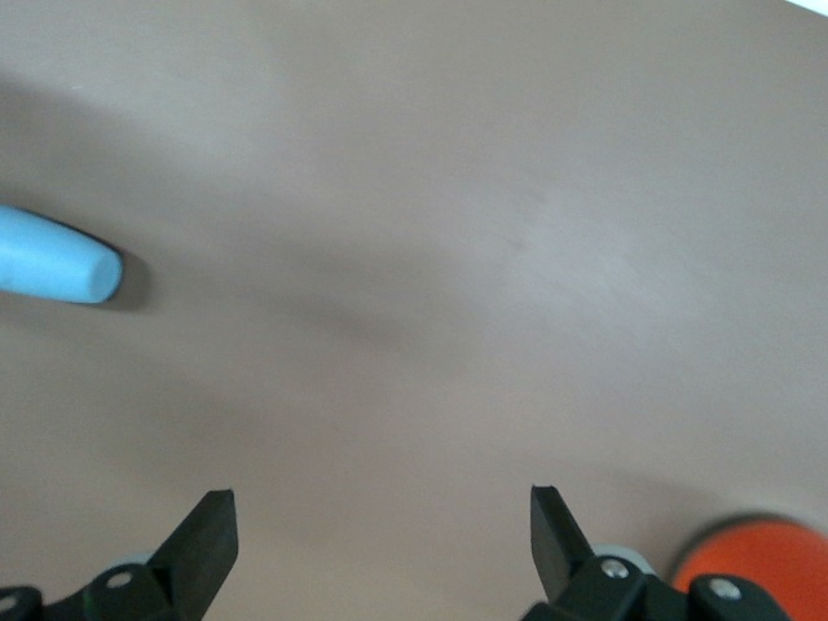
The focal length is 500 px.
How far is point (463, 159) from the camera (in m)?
0.462
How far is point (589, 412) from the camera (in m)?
0.482
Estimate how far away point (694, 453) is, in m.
0.479
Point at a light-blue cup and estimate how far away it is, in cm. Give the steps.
Position in the image: (49, 261)
Endpoints: (51, 297), (63, 226)
Span in the image = sqrt((63 - 51)^2 + (297 - 226)^2) = 72 px
Real span: about 6.6 cm
Distance from the camera = focal length * real span / span in the image = 500 * 6.6 / 72 = 45.8 cm
